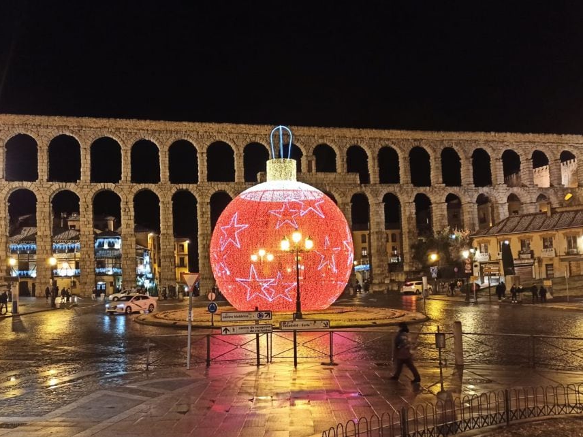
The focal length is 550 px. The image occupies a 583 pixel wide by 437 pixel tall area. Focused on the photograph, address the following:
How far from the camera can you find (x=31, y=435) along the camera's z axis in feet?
23.8

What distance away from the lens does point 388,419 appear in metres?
7.71

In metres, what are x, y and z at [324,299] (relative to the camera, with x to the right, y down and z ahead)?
(1.37, 3.38, 22.87)

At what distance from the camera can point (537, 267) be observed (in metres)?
44.6

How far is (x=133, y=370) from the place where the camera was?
484 inches

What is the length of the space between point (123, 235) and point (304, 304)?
3282cm

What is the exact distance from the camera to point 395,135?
59057 millimetres

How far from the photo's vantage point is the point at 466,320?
22.8 metres

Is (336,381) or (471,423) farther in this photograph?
(336,381)

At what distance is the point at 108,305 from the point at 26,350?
568 inches

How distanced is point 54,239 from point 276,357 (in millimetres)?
57182

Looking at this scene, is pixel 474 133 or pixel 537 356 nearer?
pixel 537 356

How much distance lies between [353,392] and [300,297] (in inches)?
504

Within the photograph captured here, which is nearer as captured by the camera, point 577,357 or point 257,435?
point 257,435

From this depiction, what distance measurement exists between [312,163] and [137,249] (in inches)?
1141

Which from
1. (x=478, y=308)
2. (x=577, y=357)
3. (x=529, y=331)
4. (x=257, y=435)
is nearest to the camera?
(x=257, y=435)

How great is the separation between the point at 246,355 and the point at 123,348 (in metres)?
4.33

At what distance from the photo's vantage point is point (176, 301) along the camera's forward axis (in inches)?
1708

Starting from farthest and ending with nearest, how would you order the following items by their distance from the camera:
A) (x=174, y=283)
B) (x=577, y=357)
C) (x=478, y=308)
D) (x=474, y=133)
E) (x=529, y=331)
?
(x=474, y=133), (x=174, y=283), (x=478, y=308), (x=529, y=331), (x=577, y=357)

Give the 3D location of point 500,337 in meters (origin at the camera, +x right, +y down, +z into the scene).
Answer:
(6.43, 3.68, 16.97)

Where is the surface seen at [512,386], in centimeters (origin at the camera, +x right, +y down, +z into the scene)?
(400, 304, 997)

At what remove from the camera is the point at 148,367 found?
1232 cm

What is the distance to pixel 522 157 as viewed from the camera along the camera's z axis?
204ft
